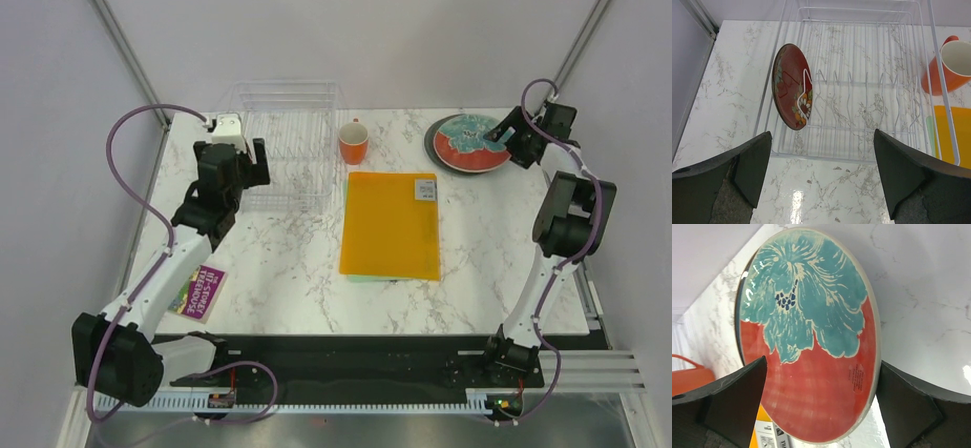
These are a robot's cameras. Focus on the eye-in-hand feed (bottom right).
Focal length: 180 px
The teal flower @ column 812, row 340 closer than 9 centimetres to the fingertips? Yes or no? yes
